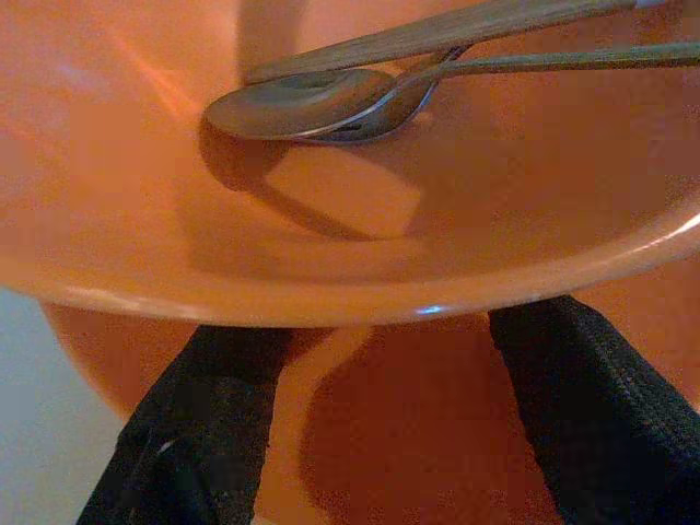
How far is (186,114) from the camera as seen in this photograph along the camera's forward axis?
0.12 meters

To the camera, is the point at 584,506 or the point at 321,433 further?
the point at 321,433

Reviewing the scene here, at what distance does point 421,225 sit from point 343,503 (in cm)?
6.2

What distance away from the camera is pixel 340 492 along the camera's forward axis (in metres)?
0.08

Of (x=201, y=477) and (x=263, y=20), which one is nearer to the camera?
(x=201, y=477)

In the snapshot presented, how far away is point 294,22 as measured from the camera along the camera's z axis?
13.4 centimetres

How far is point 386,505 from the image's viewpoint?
0.264 feet

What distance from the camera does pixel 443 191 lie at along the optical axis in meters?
0.11

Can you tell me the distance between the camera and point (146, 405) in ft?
0.21

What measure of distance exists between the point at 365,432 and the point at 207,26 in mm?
119

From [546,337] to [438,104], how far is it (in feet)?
0.24

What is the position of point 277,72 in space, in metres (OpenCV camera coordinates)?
(-0.022, -0.055, 0.126)

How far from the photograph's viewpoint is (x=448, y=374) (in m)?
0.10

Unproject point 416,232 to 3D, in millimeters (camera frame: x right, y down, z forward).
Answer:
(15, -8, 105)

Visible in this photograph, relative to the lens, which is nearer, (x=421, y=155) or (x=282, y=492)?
(x=282, y=492)

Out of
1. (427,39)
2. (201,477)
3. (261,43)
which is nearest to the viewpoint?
(201,477)

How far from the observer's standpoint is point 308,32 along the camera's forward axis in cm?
13.3

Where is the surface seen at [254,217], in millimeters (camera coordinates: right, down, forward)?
(-24, -11, 105)

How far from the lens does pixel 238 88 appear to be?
128mm

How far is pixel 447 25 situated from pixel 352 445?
9.8 centimetres

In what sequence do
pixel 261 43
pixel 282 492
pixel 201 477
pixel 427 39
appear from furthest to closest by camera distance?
pixel 261 43 > pixel 427 39 > pixel 282 492 > pixel 201 477

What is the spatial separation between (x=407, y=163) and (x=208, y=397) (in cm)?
8.0

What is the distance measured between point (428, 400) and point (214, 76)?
0.345ft
